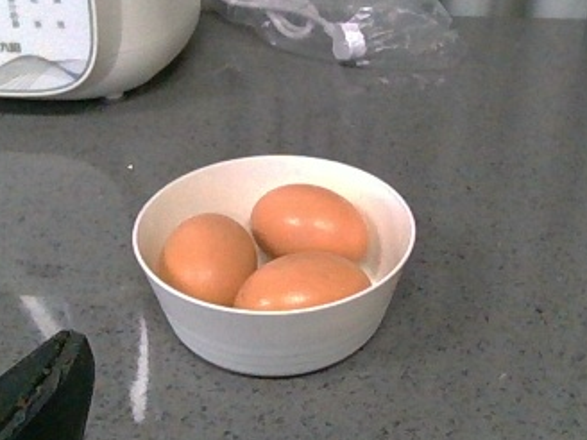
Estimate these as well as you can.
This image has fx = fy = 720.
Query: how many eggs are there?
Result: three
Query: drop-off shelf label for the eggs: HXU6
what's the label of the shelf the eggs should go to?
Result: HXU6
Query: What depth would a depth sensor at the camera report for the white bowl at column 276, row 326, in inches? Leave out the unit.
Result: 10.3
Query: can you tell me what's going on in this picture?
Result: a white bowl holding three brown eggs sits on a dark grey speckled countertop. behind it there's part of a rounded white appliance and some clear crumpled plastic. a bit of something black and textured pokes in at the bottom left.
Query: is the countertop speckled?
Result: yes, it is
